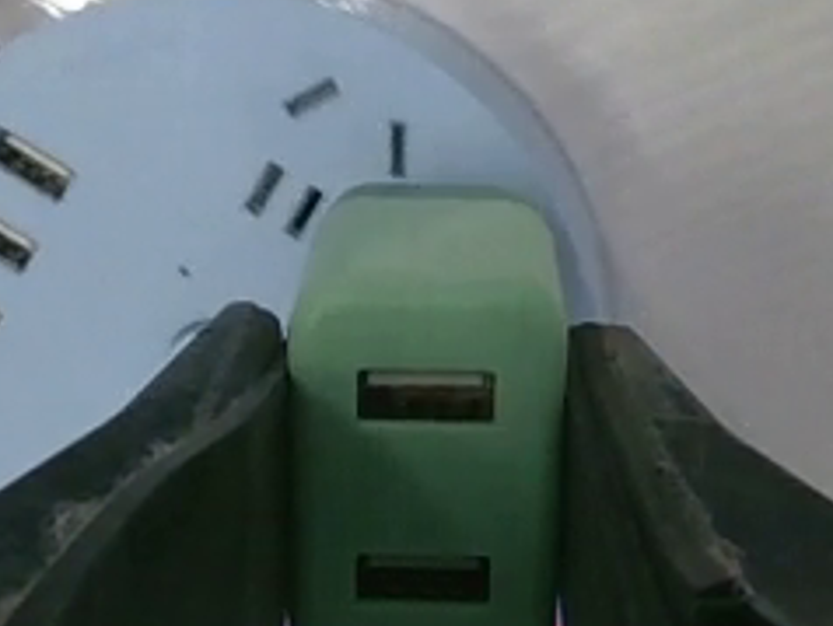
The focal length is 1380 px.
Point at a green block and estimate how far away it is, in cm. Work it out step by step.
Pixel: (428, 323)
Opposite edges: (292, 433), (558, 433)
Size in pixels = 558 - 292 = 266 px
Real size ~ 2.4 cm
Distance = focal length * real size / size in pixels = 1380 * 2.4 / 266 = 12.5 cm
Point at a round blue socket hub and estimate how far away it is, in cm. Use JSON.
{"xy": [131, 173], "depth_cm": 18.8}
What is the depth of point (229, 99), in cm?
18.4
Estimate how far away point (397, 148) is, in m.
0.182
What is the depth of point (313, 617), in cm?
12.7
